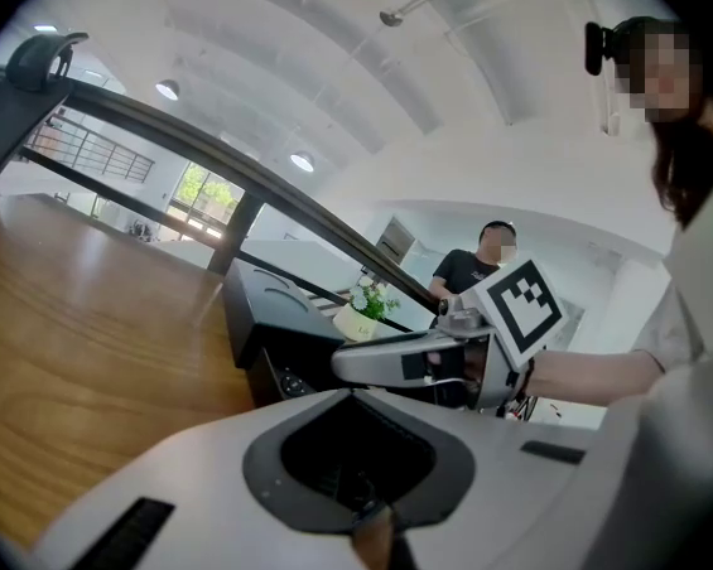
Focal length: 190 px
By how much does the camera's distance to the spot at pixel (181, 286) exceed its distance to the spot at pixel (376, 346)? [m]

Approx. 0.09 meters.

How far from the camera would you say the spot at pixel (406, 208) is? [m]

Approx. 2.80 meters.

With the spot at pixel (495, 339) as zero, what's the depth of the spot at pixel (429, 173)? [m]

Approx. 2.29 meters.

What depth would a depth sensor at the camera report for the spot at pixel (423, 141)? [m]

Approx. 2.69 meters.

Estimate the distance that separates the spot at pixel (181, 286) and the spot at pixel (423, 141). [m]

Approx. 3.67 meters.

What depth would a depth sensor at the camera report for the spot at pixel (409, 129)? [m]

Approx. 2.72 meters.

